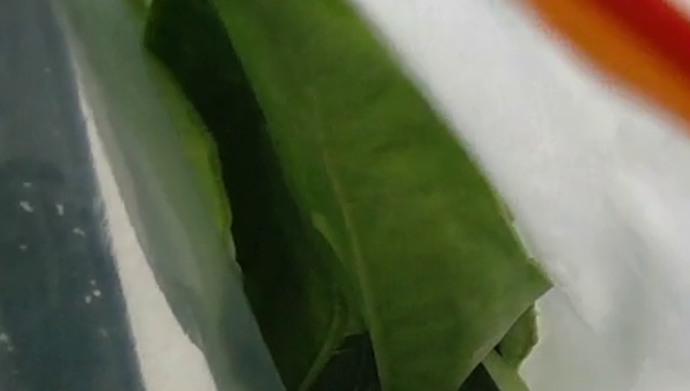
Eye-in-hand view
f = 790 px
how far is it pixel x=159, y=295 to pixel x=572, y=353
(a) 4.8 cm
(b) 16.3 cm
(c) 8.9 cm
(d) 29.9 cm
b
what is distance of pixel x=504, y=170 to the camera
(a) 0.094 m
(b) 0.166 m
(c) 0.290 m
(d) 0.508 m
c
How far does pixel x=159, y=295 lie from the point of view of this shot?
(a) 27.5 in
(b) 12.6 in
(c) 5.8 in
b
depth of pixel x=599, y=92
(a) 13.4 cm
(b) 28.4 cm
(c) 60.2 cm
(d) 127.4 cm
b
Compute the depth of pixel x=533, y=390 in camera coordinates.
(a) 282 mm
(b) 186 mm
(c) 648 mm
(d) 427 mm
a
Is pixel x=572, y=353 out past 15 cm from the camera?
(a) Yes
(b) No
a
